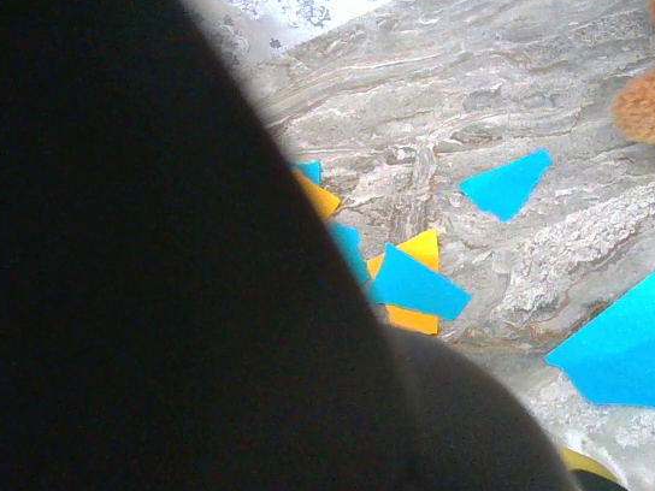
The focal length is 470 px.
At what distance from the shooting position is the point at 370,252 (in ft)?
1.172

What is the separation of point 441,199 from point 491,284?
8.0 cm

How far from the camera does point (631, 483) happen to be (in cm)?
22.8

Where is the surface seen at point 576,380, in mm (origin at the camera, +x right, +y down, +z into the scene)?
(139, 76, 258)

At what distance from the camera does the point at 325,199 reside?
40.1 centimetres

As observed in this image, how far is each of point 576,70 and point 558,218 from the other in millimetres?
135

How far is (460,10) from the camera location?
446mm

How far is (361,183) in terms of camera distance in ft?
1.291

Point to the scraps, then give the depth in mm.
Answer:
[509, 187], 334 mm

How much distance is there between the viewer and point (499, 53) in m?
0.400

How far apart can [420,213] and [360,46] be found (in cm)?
22.5

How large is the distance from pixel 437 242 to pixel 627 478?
17.5 centimetres

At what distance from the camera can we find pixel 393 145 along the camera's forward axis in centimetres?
39.9

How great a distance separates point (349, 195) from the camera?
0.392 m

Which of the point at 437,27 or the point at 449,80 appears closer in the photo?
the point at 449,80

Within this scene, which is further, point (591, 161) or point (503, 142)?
point (503, 142)

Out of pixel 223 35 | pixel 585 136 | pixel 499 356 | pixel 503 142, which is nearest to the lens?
pixel 499 356

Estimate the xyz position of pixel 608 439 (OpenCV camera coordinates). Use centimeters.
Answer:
(14.7, 10.2, 24.0)
